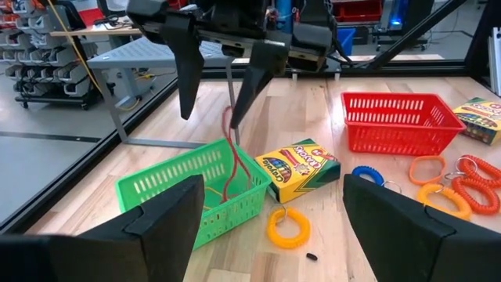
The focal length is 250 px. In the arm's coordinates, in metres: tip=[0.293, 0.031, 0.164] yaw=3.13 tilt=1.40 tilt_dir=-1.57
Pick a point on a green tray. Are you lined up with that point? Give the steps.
Green tray: at (228, 219)
Going straight down, the gripper lands: below the image
Error right in the image ≈ -0.050 m
Error up in the image ≈ 0.114 m
Image right, in the arm's axes = (cos(yaw), sin(yaw)) = (cos(3.13), sin(3.13)) = (-1.000, 0.012)
Image up, in the arm's axes = (-sin(yaw), cos(yaw)) = (-0.012, -1.000)
Move = error right * image right + error up * image up = -0.050 * (-1.000, 0.012) + 0.114 * (-0.012, -1.000) = (0.049, -0.115) m
Target = tip + move = (0.293, 0.031) + (0.049, -0.115) = (0.342, -0.084) m
Distance to move = sqrt(0.049^2 + (-0.115)^2) = 0.125 m
Lined up (within 0.02 m)? 0.125 >= 0.02, so no
